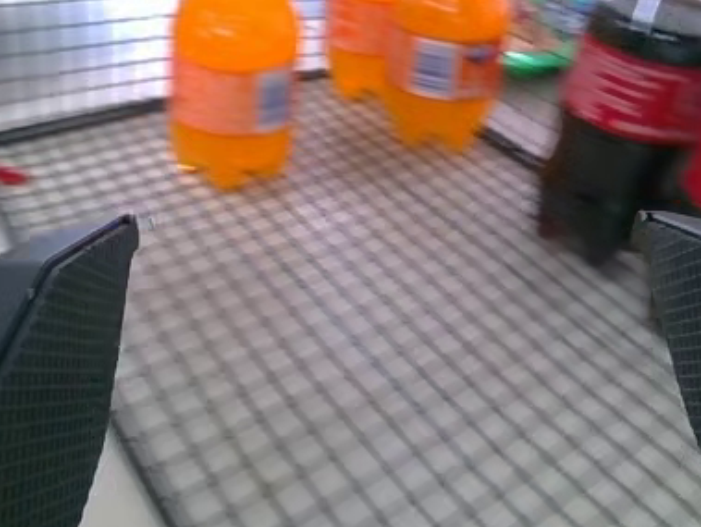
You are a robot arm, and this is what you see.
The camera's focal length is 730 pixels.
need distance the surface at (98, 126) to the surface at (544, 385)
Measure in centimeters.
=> 28.0 cm
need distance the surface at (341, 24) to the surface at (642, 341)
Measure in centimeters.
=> 24.0 cm
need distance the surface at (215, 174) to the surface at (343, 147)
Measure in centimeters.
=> 8.6 cm
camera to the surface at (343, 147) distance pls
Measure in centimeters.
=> 41.7 cm
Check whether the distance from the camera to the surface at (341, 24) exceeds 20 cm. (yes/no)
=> Yes
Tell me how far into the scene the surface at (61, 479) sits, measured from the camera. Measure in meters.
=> 0.075 m
